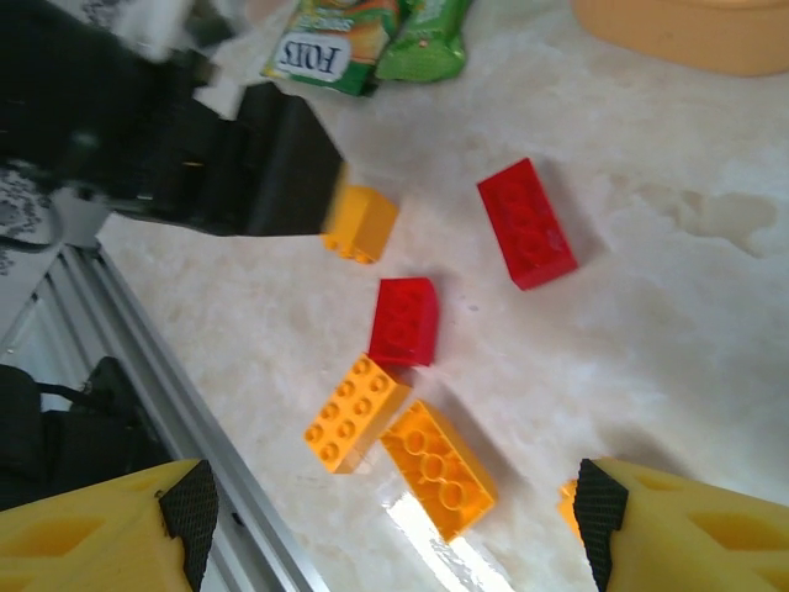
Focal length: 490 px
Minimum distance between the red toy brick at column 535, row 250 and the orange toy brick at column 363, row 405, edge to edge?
3 inches
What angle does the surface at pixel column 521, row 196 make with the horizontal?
2 deg
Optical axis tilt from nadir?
36 deg
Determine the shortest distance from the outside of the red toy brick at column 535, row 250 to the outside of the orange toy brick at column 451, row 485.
3 inches
